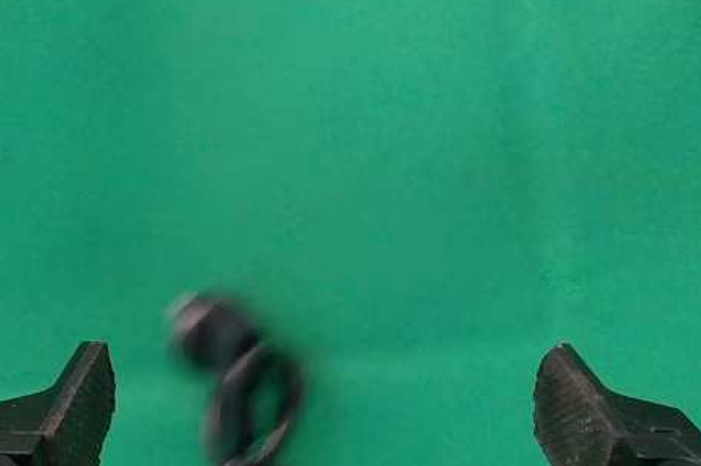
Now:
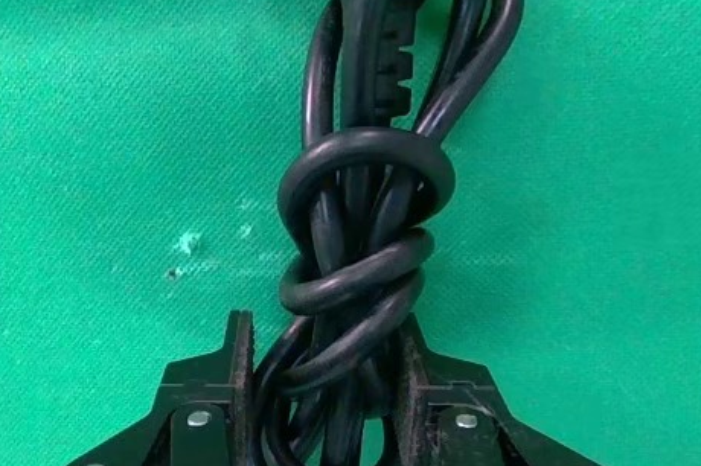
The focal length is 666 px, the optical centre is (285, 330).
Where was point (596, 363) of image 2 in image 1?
out of view
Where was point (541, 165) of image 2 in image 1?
out of view
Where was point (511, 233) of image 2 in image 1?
out of view
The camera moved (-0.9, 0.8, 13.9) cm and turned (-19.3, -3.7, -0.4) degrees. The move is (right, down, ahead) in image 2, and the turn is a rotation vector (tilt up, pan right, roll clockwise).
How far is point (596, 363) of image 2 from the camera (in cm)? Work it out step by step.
In image 1: out of view, so can't triangulate
Depth ~ 17.7 cm
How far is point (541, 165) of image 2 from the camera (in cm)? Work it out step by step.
In image 1: out of view, so can't triangulate
Depth ~ 16.5 cm
